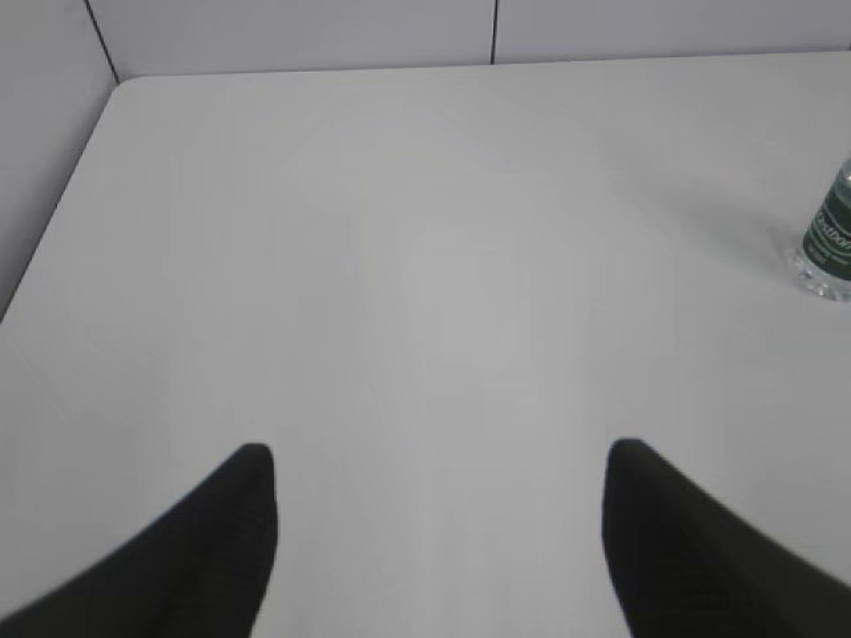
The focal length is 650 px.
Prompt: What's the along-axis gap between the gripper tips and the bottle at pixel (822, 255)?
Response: The bottle at pixel (822, 255): 13.7 inches.

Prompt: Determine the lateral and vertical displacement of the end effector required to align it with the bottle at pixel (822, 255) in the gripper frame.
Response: You'd move 10.8 inches right and 2.5 inches down.

